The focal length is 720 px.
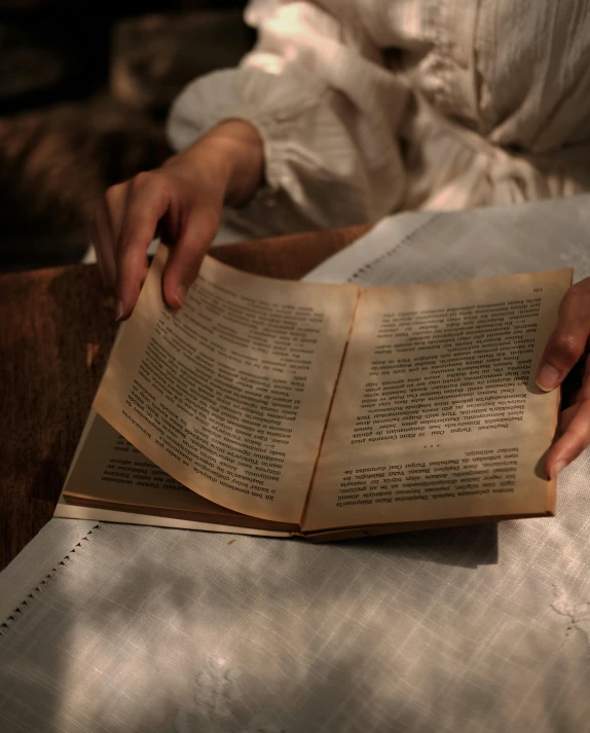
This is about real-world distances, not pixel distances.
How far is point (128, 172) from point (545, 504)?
116 centimetres

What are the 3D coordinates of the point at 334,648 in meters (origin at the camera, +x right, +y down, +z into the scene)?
(0.02, 0.15, 0.37)

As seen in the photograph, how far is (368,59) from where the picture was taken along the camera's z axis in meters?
0.78

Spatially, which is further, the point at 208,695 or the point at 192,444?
the point at 192,444

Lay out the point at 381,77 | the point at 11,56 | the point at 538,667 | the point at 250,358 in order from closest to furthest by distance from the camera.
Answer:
the point at 538,667 < the point at 250,358 < the point at 381,77 < the point at 11,56

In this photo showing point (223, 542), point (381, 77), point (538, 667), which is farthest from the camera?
point (381, 77)

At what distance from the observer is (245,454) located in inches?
17.2

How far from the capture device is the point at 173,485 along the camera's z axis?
1.41ft

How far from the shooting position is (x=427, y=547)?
0.40 meters

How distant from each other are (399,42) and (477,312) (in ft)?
1.23

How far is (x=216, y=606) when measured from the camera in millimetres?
394

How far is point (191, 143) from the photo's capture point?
2.41 feet

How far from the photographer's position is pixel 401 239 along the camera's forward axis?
0.61 metres

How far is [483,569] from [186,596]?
0.54 ft

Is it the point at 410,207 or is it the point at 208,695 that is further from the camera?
the point at 410,207

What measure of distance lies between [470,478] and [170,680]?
0.19 meters

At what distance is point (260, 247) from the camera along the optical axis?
24.5 inches

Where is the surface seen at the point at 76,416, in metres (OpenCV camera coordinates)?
(-0.15, 0.04, 0.50)

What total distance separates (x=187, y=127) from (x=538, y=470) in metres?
0.60

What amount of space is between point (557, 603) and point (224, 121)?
1.82 feet

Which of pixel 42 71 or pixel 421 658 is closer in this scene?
pixel 421 658

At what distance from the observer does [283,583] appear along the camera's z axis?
15.7 inches

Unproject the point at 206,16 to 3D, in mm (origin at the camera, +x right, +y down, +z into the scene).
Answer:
(-187, -734, 1504)
